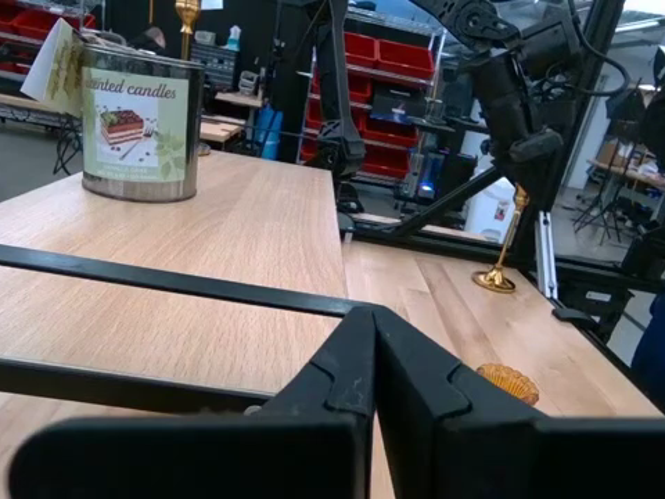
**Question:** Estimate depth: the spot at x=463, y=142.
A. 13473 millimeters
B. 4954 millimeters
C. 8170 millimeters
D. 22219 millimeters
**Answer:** B

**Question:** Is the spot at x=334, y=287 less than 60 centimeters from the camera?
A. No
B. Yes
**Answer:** B

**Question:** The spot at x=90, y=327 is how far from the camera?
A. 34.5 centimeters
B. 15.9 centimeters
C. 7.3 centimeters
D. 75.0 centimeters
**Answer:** B

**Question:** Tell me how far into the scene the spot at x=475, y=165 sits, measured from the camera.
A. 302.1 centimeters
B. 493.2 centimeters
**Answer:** B

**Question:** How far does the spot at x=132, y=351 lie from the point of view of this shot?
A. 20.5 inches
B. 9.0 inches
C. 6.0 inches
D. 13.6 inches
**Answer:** C

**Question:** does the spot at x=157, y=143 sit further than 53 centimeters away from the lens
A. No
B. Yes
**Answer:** A

